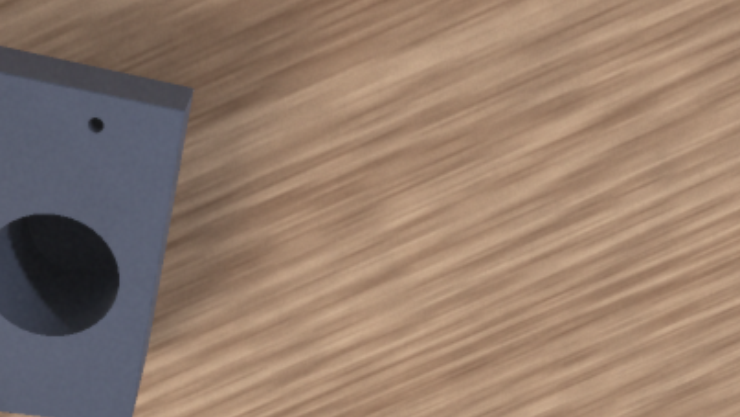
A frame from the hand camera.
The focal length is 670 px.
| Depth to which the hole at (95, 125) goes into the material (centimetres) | 0.6 |
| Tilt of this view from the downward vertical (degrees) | 21 |
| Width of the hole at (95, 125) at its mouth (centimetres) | 0.4 |
